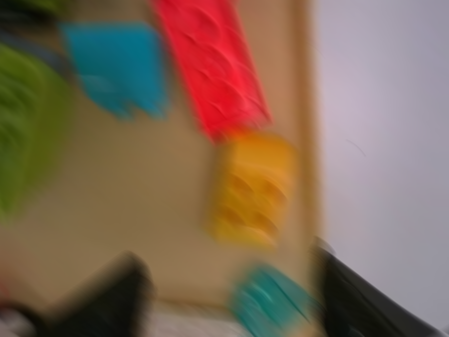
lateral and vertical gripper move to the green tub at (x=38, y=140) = Left by 7.7 centimetres, then up by 3.6 centimetres
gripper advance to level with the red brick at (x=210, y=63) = 6.1 centimetres
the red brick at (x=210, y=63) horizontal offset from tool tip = Left by 1.0 centimetres
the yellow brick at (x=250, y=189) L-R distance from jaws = Right by 0.9 centimetres
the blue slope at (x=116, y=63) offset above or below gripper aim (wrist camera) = Up by 6.4 centimetres
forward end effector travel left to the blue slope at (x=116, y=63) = 4.3 centimetres
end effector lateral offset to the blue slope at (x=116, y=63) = Left by 4.5 centimetres
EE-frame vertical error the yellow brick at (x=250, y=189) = Up by 0.7 centimetres
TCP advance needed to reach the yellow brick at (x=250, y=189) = 4.4 centimetres
